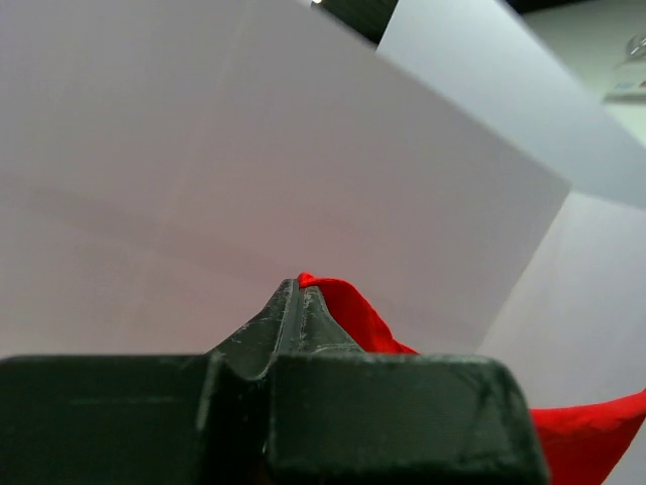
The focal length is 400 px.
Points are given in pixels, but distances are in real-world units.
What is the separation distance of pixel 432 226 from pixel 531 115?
55.2 cm

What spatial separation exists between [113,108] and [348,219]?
43.7 centimetres

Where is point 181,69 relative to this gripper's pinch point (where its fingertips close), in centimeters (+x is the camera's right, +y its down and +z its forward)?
(-19.6, -28.2, 44.1)

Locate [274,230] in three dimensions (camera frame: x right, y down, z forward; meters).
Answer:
(-0.076, -0.028, 0.725)

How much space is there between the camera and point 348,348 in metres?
0.085

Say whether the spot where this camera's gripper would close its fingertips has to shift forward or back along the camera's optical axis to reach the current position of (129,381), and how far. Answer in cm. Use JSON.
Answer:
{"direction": "back", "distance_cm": 11.6}

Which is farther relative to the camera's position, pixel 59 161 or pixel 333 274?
pixel 333 274

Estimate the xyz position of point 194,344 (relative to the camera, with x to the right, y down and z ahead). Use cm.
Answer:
(-22.7, 18.3, 74.0)

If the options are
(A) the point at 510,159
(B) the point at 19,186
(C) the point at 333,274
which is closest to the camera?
(B) the point at 19,186

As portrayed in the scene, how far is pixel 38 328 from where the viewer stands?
0.632m

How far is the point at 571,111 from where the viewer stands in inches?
45.82

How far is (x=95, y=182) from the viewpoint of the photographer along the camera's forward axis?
0.592m

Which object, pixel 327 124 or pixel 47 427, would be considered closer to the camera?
pixel 47 427

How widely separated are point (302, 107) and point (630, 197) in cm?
130.9

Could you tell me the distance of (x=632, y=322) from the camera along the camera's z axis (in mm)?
790

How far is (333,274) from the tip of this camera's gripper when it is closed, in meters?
0.651

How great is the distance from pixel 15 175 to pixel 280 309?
0.612m

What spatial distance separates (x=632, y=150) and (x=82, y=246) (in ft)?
5.333

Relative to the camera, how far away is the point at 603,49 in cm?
250.3

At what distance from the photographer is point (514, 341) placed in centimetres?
95.6

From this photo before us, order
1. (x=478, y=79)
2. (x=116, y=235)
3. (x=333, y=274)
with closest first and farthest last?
1. (x=116, y=235)
2. (x=333, y=274)
3. (x=478, y=79)

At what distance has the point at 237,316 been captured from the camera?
750mm

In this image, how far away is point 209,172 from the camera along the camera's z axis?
652 mm

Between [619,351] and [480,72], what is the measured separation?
72.0cm

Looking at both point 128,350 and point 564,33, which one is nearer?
point 128,350

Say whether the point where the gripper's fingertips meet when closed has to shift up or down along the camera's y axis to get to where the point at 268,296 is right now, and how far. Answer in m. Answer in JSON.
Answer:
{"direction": "down", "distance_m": 0.079}

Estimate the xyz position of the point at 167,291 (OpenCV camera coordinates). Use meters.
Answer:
(-0.259, 0.078, 0.689)
